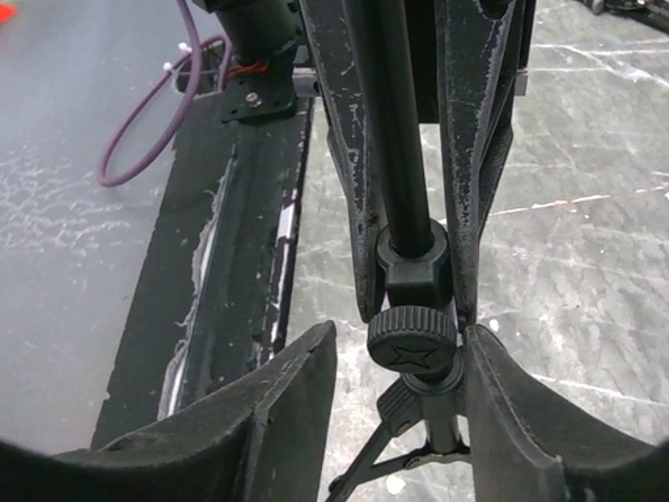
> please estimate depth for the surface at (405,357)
about 14.0cm
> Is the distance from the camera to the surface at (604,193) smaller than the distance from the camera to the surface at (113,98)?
yep
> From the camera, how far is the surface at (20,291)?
about 48.7cm
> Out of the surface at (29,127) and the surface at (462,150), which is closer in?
the surface at (462,150)
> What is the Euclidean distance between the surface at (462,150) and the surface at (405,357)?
about 5.3cm
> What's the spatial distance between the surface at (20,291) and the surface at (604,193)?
about 44.9cm
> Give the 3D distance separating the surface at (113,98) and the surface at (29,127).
about 9.5cm
